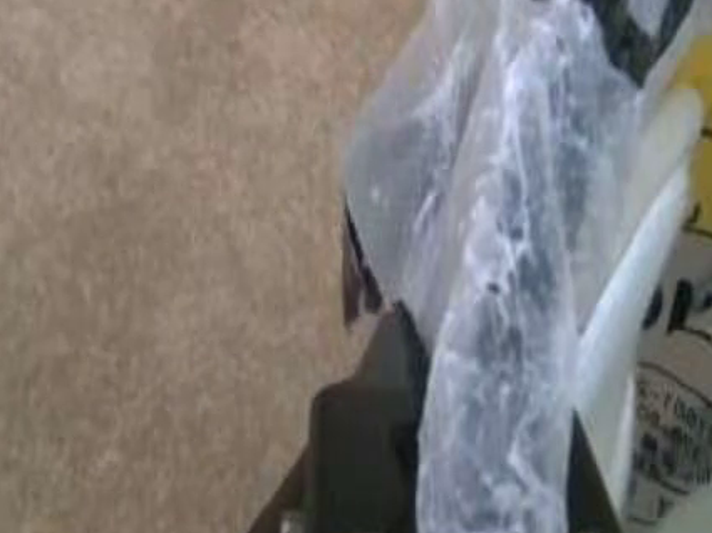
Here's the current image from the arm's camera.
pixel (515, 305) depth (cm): 11.3
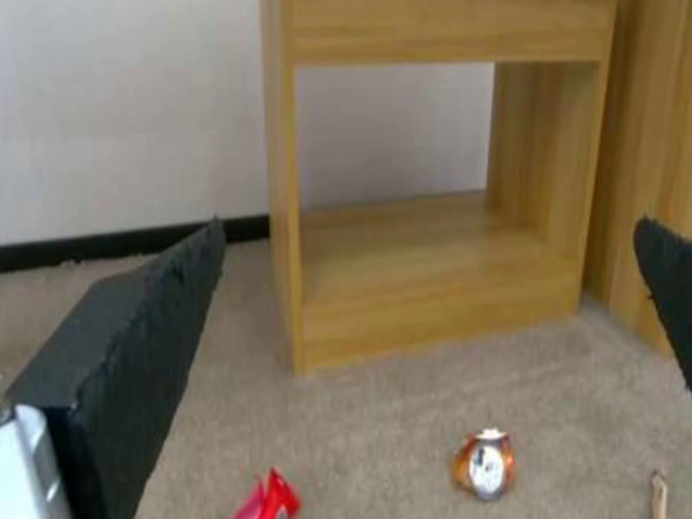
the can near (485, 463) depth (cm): 67.5
